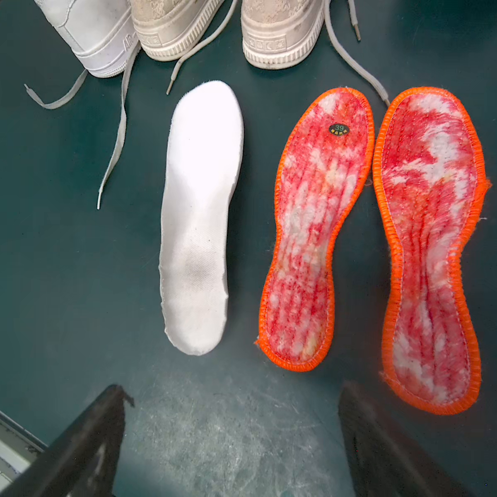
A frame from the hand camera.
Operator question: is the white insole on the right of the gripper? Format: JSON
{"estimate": false}

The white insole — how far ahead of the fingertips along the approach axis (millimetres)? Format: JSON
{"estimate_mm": 177}

